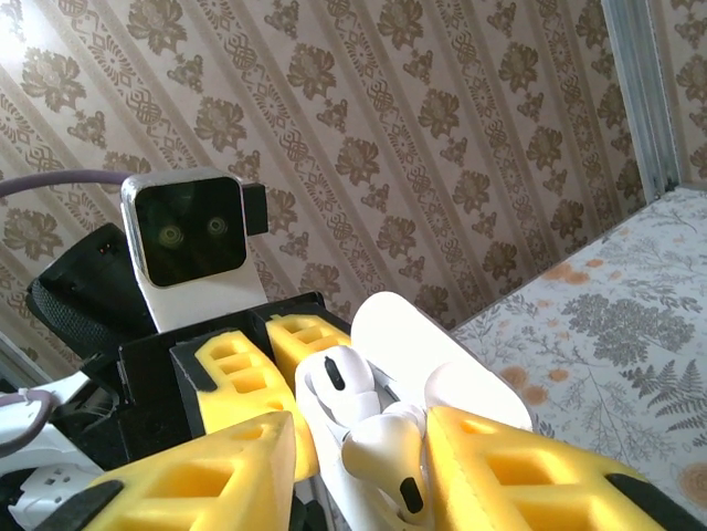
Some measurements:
(1) Calculate the distance from the surface at (494, 351) to the surface at (433, 462). Measure in mm.
Solution: 544 millimetres
(2) Camera-to-surface at (261, 158) range? Measure in mm.
Solution: 601 millimetres
(3) how far away is the surface at (288, 141) from the surface at (295, 356)
Measure in mm.
Solution: 503 millimetres
(4) Is the surface at (12, 137) out past 400 millimetres from the camera?
Solution: Yes
(5) Distance of the surface at (471, 420) from the lens? Measure in mm.
Solution: 83 millimetres
(6) Depth of the surface at (494, 351) from the viewer? Measure in mm.
Solution: 597 millimetres
(7) does the surface at (295, 356) exceed 300 millimetres in distance from the camera
Solution: No
